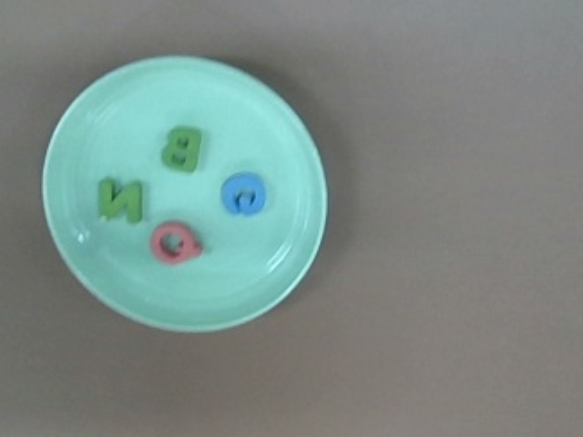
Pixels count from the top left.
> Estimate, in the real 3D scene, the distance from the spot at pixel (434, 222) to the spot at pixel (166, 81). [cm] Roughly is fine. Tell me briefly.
About 22cm apart.
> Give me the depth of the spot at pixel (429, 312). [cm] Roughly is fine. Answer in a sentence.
Its depth is about 54cm.
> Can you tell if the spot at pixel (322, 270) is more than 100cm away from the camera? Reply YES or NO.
NO
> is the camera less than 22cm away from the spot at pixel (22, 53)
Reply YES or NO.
NO
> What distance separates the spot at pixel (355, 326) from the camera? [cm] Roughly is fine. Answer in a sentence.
The camera is 54cm from the spot at pixel (355, 326).
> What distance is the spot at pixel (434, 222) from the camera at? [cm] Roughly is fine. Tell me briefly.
51cm from the camera.
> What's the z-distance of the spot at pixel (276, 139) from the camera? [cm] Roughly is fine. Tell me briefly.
About 50cm.
